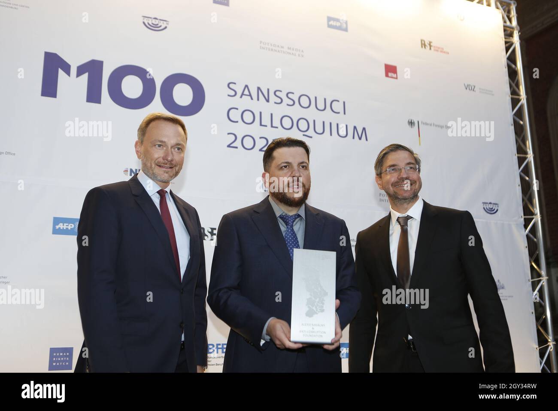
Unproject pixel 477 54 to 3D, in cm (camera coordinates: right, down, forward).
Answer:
(239, -180, 594)

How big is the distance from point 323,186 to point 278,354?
253cm

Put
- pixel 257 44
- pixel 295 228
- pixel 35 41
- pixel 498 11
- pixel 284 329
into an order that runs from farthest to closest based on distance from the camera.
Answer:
pixel 498 11, pixel 257 44, pixel 35 41, pixel 295 228, pixel 284 329

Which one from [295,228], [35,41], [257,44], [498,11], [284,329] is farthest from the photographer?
[498,11]

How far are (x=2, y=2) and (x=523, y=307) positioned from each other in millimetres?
5724

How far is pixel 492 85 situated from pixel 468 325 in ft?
13.1

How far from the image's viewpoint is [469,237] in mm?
2998

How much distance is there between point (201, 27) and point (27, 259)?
2.52 meters

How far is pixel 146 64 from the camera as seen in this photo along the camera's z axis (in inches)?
169

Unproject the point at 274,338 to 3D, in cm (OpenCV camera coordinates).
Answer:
(-2, 64, 237)

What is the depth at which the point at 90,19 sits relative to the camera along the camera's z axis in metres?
4.18

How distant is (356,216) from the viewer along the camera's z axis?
4.87 meters

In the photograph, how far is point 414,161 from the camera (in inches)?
131

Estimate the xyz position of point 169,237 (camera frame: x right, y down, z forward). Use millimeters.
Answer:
(-568, 164, 2572)

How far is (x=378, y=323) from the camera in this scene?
304 centimetres

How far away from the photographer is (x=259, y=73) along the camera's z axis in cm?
476

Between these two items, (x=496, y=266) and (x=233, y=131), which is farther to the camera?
(x=496, y=266)

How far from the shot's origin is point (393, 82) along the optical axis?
17.6ft

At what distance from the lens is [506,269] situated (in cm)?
541

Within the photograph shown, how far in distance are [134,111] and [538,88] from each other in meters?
9.25

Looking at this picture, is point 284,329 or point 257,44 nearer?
point 284,329

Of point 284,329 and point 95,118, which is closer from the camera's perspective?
point 284,329

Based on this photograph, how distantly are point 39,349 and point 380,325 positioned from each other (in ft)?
8.07
